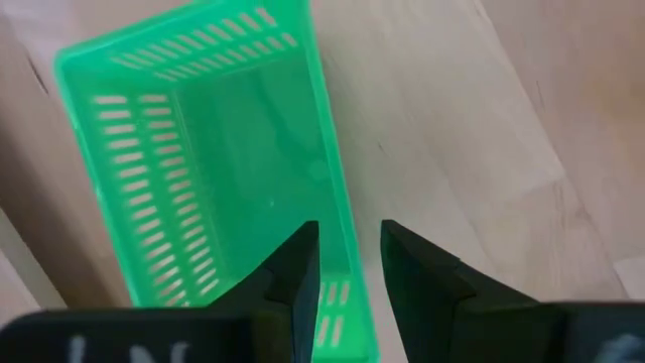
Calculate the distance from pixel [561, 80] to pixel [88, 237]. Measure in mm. 279 mm
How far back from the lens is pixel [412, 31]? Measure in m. 0.14 m
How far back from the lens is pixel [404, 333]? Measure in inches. 3 in
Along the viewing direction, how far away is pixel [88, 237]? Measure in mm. 215 mm
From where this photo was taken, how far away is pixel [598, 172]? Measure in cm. 13 cm
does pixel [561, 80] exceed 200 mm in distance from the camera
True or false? false
